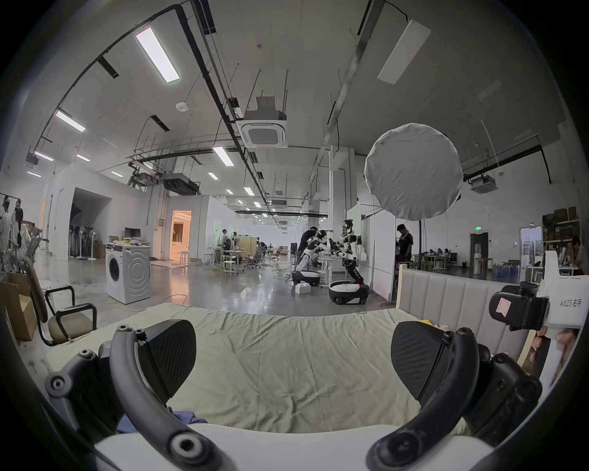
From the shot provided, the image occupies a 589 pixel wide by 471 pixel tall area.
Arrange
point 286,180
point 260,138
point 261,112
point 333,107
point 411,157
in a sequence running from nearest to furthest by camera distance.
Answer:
point 411,157 < point 261,112 < point 260,138 < point 333,107 < point 286,180

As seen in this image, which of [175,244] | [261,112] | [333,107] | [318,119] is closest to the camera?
[261,112]

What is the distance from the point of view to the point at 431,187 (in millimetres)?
1069

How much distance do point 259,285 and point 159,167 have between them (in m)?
6.61

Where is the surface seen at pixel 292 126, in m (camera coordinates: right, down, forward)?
(-0.073, -3.907, 5.448)

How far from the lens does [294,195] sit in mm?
8607

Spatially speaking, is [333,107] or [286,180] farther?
[286,180]

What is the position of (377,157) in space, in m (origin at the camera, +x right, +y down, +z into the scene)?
(0.648, -0.621, 1.188)

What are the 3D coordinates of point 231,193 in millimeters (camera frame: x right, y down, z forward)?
(-3227, -2157, 8359)

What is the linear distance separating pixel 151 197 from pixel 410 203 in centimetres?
882.4

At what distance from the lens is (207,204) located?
6.89 metres

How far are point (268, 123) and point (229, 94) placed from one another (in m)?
2.54

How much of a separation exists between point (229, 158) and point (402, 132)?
4.68m

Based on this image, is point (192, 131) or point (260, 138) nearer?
point (260, 138)

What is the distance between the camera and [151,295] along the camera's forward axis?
2156 millimetres

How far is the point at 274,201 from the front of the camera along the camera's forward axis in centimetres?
828.1

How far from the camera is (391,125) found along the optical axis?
4.49 meters

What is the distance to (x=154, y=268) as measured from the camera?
440.4 centimetres

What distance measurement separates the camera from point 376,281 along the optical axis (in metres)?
3.39

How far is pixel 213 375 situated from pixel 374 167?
1.64 meters

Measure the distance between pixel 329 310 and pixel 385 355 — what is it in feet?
6.75

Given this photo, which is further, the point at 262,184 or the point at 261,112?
the point at 262,184

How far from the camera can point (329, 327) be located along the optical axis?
1.00 metres
